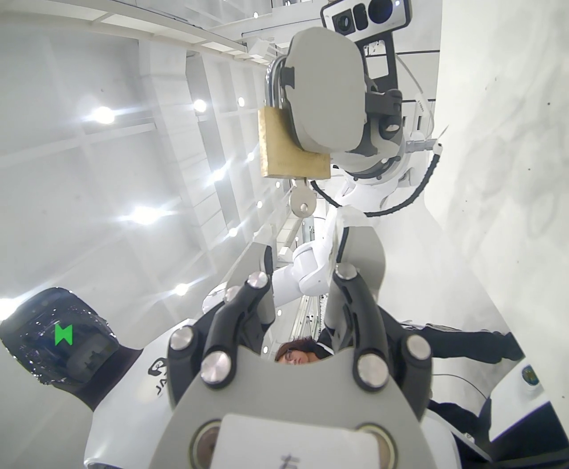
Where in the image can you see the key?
(302,201)

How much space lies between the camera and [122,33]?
2492mm

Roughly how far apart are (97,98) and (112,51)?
0.750 metres

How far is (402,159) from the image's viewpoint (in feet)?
0.836

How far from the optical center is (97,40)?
2.475m

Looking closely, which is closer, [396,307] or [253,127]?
[396,307]

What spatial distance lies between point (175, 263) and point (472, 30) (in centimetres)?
453.2

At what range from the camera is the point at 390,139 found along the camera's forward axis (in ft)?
0.594

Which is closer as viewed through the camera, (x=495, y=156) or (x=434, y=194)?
(x=495, y=156)

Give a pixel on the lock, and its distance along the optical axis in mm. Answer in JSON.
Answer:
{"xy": [284, 146], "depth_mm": 124}

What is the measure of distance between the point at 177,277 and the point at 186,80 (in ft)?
11.960

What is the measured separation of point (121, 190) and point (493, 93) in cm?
381.5

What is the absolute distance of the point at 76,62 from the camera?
2313 millimetres

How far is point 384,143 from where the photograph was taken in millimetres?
182

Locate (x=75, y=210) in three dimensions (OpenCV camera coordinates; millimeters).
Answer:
(-2665, -122, 2481)

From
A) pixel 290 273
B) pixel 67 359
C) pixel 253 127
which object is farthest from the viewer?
pixel 253 127

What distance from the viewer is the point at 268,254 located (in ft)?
0.392

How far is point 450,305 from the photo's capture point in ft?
4.912

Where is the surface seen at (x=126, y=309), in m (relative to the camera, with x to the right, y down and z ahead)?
(-2.474, 1.368, 3.091)
